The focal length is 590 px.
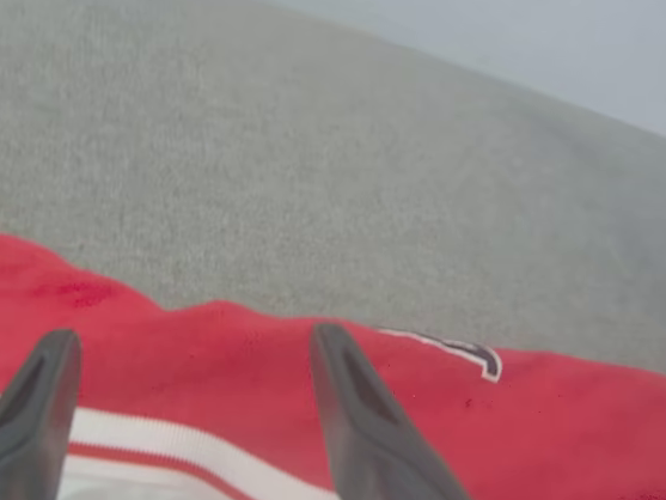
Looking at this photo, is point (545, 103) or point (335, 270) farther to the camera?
point (545, 103)

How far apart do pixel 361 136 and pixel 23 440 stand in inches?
10.90

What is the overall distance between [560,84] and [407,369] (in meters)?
0.645

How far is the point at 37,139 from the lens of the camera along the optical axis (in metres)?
0.216

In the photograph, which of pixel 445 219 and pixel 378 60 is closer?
pixel 445 219

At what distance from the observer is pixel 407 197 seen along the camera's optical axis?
30.7 centimetres

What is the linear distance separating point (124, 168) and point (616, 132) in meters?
0.436

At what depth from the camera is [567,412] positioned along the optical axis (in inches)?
10.11

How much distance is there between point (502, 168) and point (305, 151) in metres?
0.140

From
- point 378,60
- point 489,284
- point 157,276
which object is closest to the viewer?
point 157,276

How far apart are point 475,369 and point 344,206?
0.092 meters

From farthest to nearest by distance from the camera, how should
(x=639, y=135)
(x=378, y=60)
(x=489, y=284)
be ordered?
(x=639, y=135), (x=378, y=60), (x=489, y=284)

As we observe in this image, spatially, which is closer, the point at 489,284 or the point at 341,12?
the point at 489,284

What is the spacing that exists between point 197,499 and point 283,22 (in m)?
0.308

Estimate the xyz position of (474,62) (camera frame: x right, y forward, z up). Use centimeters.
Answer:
(15.4, 71.4, 20.9)

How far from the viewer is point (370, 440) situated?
77mm

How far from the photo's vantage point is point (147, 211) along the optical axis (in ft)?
0.721

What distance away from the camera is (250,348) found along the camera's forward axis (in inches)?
7.37

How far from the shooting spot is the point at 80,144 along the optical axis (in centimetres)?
22.5

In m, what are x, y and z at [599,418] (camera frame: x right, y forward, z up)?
(0.112, 0.265, -0.072)

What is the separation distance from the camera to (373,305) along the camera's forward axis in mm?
247

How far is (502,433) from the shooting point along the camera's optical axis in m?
0.233

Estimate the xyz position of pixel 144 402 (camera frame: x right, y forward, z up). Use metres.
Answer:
(-0.054, 0.162, -0.044)
